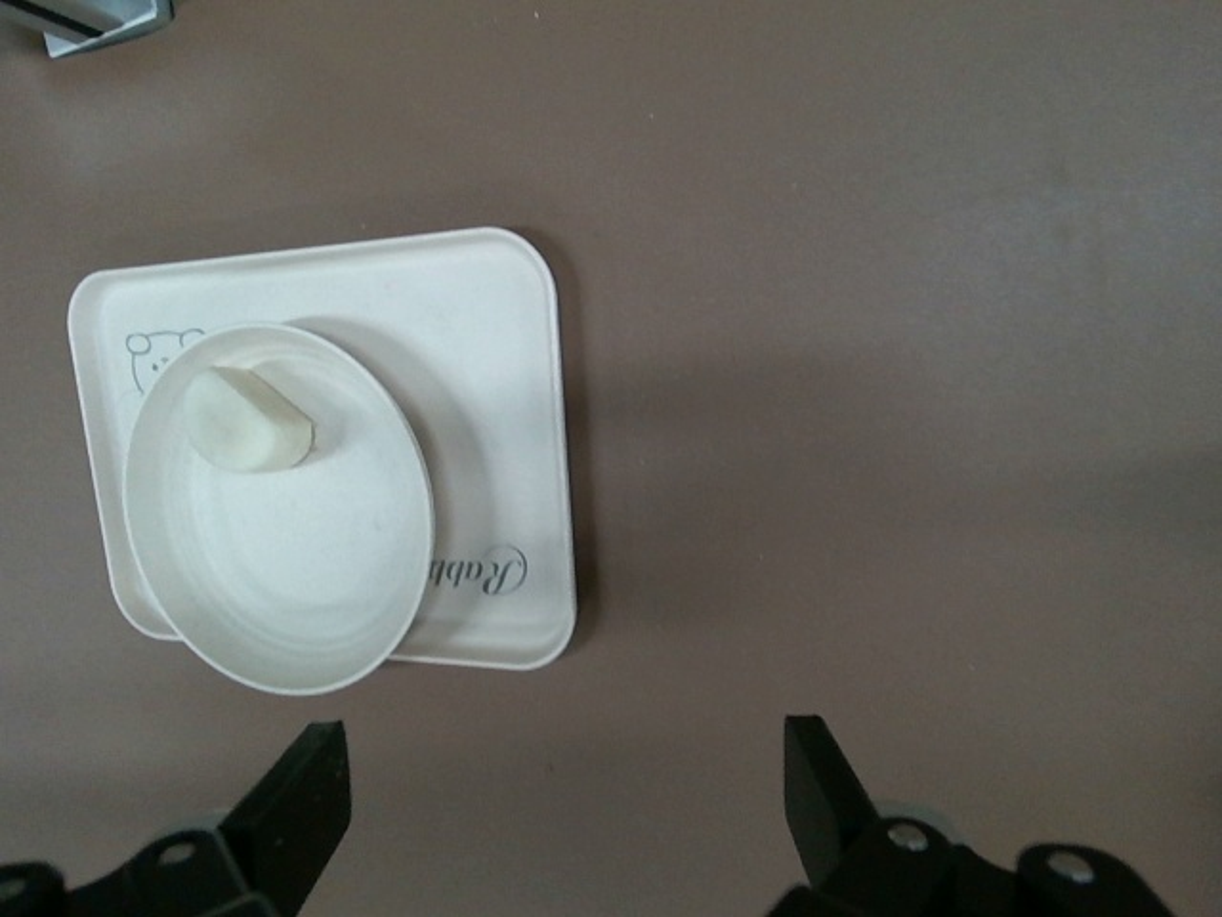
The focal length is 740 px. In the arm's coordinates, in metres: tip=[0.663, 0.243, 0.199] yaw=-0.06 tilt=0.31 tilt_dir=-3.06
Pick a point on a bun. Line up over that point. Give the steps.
Bun: pixel (249, 421)
Where the gripper would land: (717, 523)
Error right in the picture ~ -0.227 m
Error up in the picture ~ 0.048 m
Picture right, in the arm's axes = (cos(yaw), sin(yaw)) = (cos(-0.06), sin(-0.06)) = (0.998, -0.060)
Picture up, in the arm's axes = (-sin(yaw), cos(yaw)) = (0.060, 0.998)
Move = error right * picture right + error up * picture up = -0.227 * (0.998, -0.060) + 0.048 * (0.060, 0.998) = (-0.224, 0.062) m
Target = tip + move = (0.663, 0.243) + (-0.224, 0.062) = (0.439, 0.305) m
Distance to move = sqrt((-0.224)**2 + 0.062**2) = 0.232 m
Lined up before the move (within 0.02 m)? 0.232 >= 0.02, so no
